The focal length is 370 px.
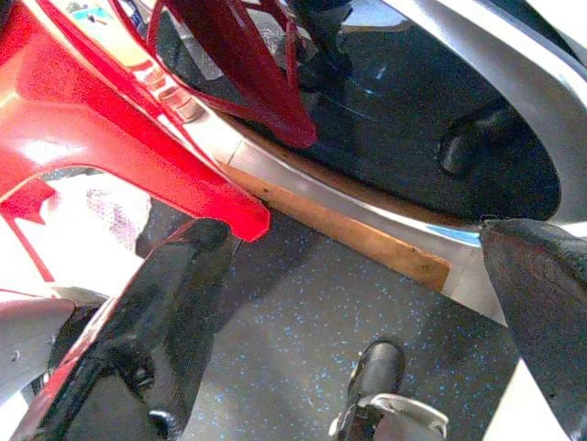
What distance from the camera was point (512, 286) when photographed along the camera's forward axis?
0.086 meters

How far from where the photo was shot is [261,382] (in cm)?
60.8

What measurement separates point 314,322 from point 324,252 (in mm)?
118

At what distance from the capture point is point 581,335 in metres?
0.064

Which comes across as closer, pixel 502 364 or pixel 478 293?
pixel 502 364

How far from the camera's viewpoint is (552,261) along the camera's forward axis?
0.071 meters

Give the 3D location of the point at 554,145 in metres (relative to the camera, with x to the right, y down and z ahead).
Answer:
(0.131, -0.036, 0.183)

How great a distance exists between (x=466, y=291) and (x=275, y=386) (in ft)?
1.425

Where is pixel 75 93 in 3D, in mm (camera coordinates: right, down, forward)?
(-167, -94, 277)

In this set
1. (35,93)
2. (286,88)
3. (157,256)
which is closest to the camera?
(157,256)

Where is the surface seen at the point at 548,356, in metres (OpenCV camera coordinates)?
(0.051, 0.028, 0.074)

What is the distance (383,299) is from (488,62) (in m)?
0.505

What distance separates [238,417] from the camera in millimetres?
605

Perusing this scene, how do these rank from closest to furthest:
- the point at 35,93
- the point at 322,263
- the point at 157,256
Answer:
the point at 157,256 < the point at 35,93 < the point at 322,263

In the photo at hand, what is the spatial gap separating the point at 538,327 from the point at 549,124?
5.22 inches

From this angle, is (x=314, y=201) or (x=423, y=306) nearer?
(x=423, y=306)

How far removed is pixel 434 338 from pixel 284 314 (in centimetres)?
24.6

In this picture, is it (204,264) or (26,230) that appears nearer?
(204,264)

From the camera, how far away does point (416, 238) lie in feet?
2.391

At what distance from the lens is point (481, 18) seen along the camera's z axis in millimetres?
135

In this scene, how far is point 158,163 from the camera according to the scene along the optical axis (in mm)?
376

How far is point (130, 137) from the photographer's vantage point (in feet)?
1.085

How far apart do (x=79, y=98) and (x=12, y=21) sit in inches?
2.39
